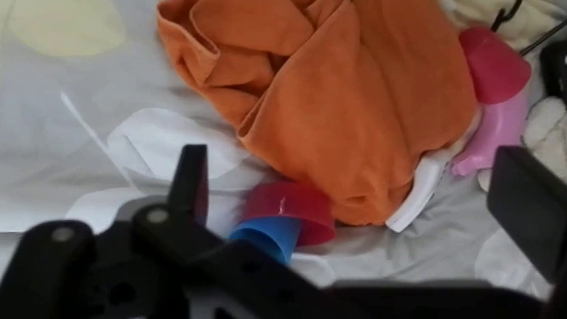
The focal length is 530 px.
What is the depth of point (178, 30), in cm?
53.4
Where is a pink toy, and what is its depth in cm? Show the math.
Position in the image: (499, 69)
Edge pixels: (488, 168), (496, 35)
Apparent size = √((496 − 488)² + (168 − 35)²) = 133 px
Actual size ≈ 15.6 cm
Distance = focal length × actual size ÷ apparent size = 530 × 15.6 ÷ 133 = 62.2 cm
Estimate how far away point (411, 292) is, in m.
0.094
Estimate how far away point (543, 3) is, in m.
0.634
